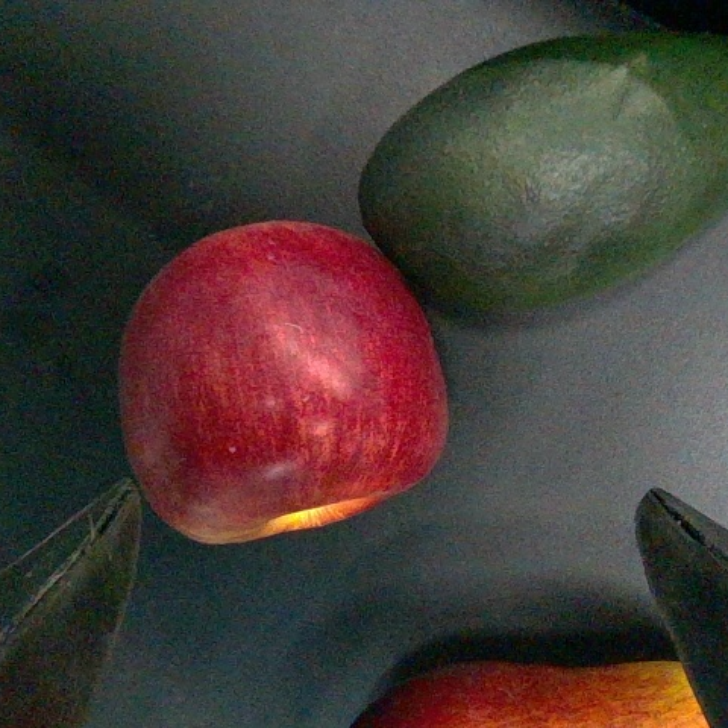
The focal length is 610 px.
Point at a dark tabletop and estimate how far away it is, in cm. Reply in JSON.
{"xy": [37, 182], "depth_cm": 21.3}
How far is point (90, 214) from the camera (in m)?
0.21
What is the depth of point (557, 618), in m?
0.18
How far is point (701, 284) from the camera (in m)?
0.16
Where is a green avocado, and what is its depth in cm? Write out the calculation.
Pixel: (581, 152)
Edges: (544, 42), (626, 276)
Size in the image = √((626 - 544)² + (276 - 42)²) = 248 px
Actual size ≈ 5.1 cm
Depth = focal length × actual size / size in the image = 610 × 5.1 / 248 = 12.5 cm
